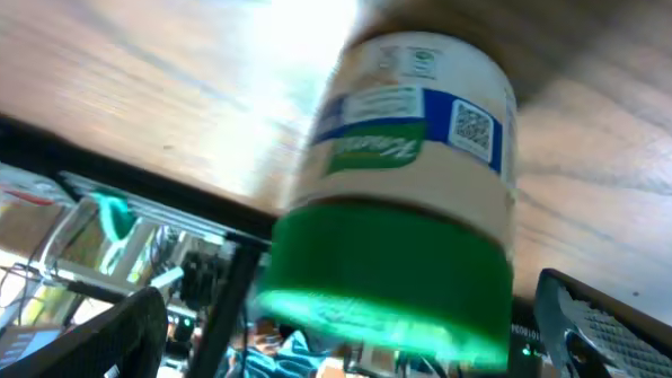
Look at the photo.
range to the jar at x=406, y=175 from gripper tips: 4 cm
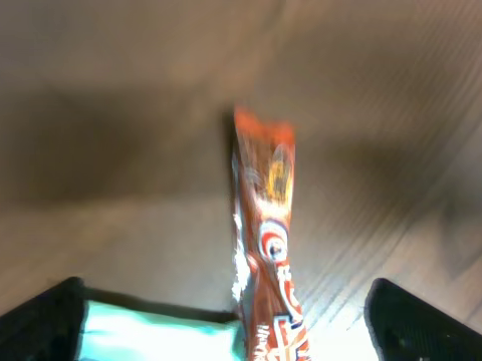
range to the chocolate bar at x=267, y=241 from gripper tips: 16 cm
